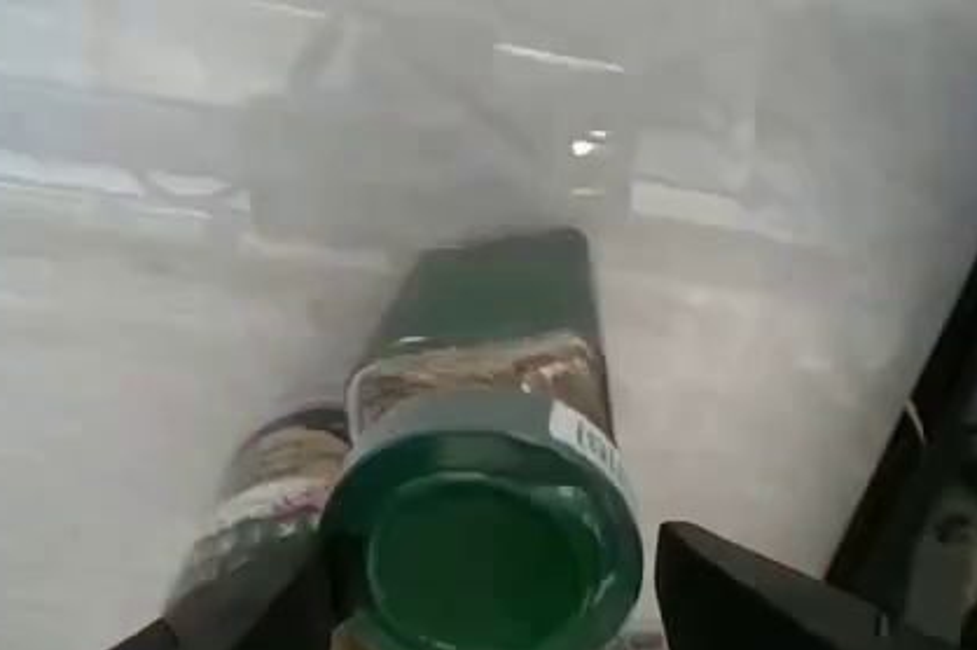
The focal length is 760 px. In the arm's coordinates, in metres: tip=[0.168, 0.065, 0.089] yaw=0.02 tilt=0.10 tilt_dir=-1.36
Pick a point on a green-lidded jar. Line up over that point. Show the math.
Green-lidded jar: pixel (484, 550)
Going straight down, the gripper lands at: (505, 550)
Offset right in the image ≈ -0.005 m
Offset up in the image ≈ 0.009 m
Image right, in the arm's axes = (cos(yaw), sin(yaw)) = (cos(0.02), sin(0.02)) = (1.000, 0.020)
Image up, in the arm's axes = (-sin(yaw), cos(yaw)) = (-0.020, 1.000)
Move = offset right * image right + offset up * image up = -0.005 * (1.000, 0.020) + 0.009 * (-0.020, 1.000) = (-0.005, 0.009) m
Goal = tip + move = (0.168, 0.065) + (-0.005, 0.009) = (0.163, 0.074) m
Distance to move = sqrt((-0.005)^2 + 0.009^2) = 0.010 m
Lined up before moving (within 0.02 m)? 0.010 < 0.02, so yes
